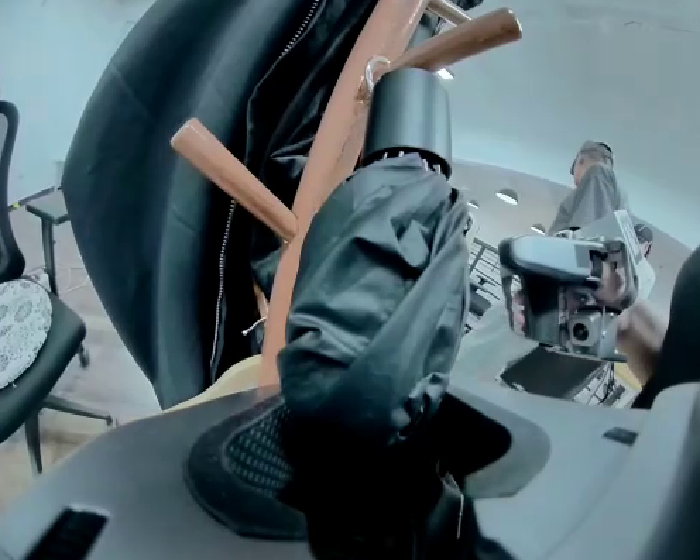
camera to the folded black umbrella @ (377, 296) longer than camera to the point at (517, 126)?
No
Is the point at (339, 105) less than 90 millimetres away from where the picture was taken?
No
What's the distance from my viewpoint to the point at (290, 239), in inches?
Roughly 5.9 inches.
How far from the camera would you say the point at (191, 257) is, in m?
About 0.162 metres.
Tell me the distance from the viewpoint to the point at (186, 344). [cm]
Looks like 19.2 centimetres.
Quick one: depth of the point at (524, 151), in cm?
261.2 centimetres or so.
